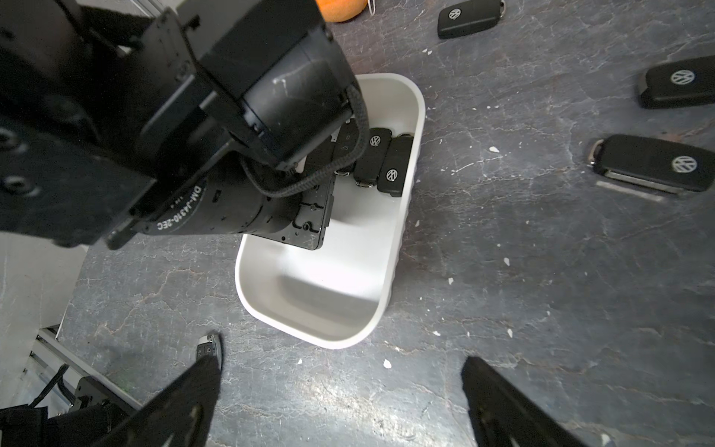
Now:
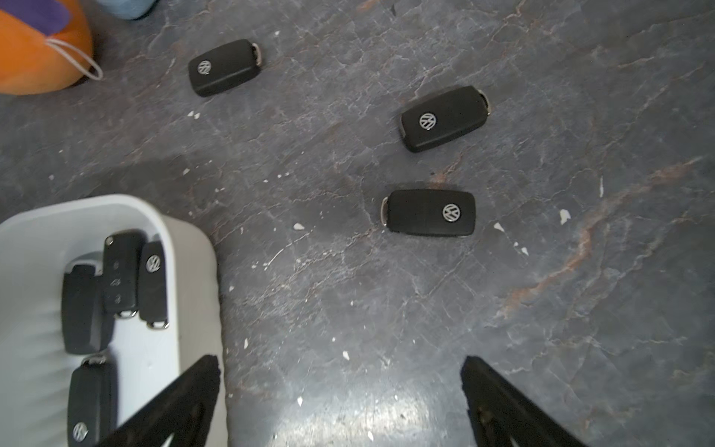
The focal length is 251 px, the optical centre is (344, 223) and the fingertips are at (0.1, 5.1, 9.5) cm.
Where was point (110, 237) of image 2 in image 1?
[349, 119]
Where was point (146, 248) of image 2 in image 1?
[371, 130]
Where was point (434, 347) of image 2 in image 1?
[608, 286]
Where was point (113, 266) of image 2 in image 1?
[345, 137]
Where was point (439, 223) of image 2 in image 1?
[664, 171]
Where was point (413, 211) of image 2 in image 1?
[634, 154]
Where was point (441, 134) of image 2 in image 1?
[695, 92]
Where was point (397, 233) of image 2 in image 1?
[600, 176]
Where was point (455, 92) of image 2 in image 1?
out of view
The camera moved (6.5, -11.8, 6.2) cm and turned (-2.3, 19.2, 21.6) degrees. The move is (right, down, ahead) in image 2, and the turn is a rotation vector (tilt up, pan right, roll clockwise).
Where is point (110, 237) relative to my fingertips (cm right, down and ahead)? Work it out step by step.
Same point in image 1: (349, 119)
Lens distortion: small, but non-square pixels can throw off triangulation
Depth ≈ 21.7 cm
Right of the camera = (x - centre x) · depth / focal length = (110 - 344) · 21.7 / 251 = -20.2 cm
Down from the camera = (y - centre y) · depth / focal length = (237 - 223) · 21.7 / 251 = 1.2 cm
From the fingertips = (right, down, depth) - fingertips = (-20.2, 1.2, 21.7) - (0.1, 5.1, 9.5) = (-20.3, -3.9, 12.2) cm
Between the fingers? no
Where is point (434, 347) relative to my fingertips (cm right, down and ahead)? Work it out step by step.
Same point in image 1: (608, 286)
Lens distortion: small
With the camera's turn undone = (608, 286) rotated by (2.3, -19.2, -21.6) degrees = (476, 198)
Disparity in y = 198 - 347 = -149 px
Pixels from centre = 198 - 223 = -25 px
Depth = (focal length · move down - pixels from centre · move ahead) / disparity = (251 · (-11.8) - (-25) · 6.2) / (-149) = (-2961.8 - (-155)) / (-149) = -2806.8 / (-149) = 18.8 cm
Right of the camera ≈ 6.8 cm
Down from the camera ≈ 8.7 cm
From the fingertips = (right, down, depth) - fingertips = (6.8, 8.7, 18.8) - (0.1, 5.1, 9.5) = (6.7, 3.6, 9.3) cm
Between the fingers? no
